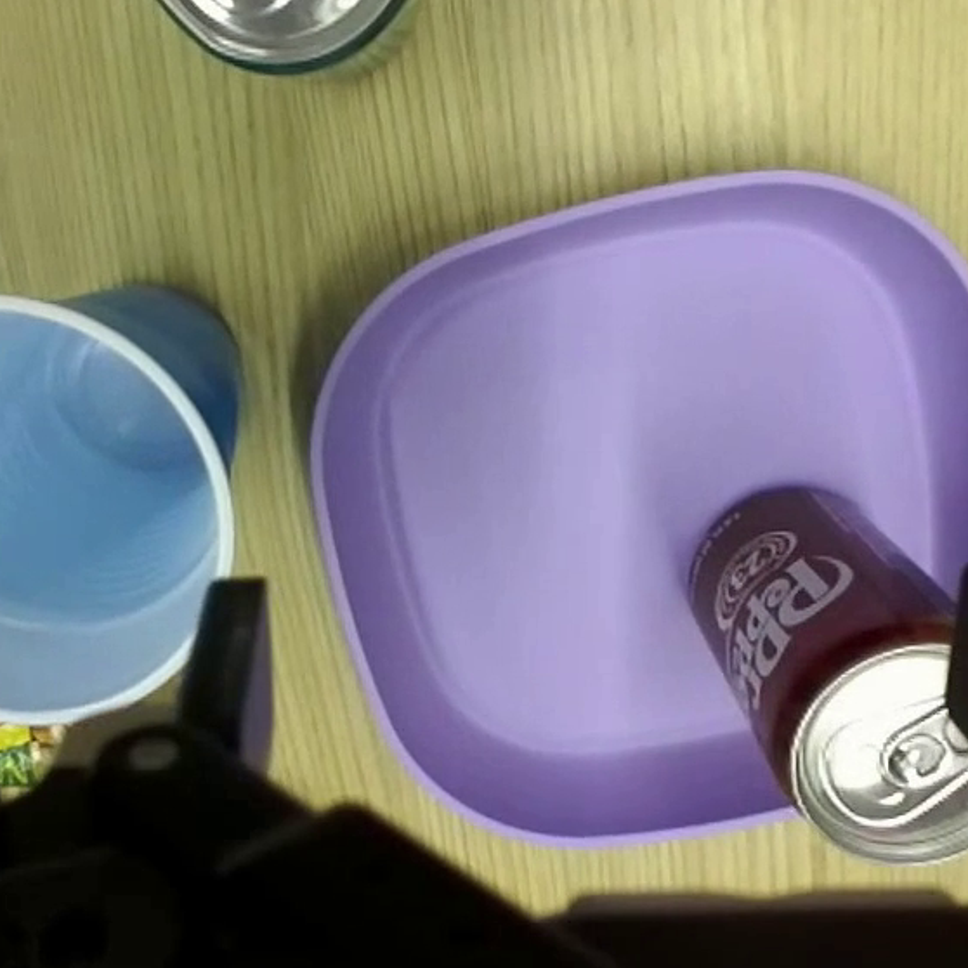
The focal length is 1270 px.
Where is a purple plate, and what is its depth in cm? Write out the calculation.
Location: (536, 391)
Opposite edges: (607, 200), (743, 827)
Apparent size = sqrt((743 - 607)^2 + (827 - 200)^2) = 642 px
Physical size: about 18.9 cm
Distance = focal length * physical size / apparent size = 1270 * 18.9 / 642 = 37.4 cm
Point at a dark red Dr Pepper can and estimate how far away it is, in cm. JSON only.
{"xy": [779, 616], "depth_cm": 30.1}
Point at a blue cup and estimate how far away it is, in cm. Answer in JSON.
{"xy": [16, 512], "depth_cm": 32.6}
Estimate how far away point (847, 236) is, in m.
0.34
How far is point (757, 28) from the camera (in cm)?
33.0
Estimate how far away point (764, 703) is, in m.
0.29
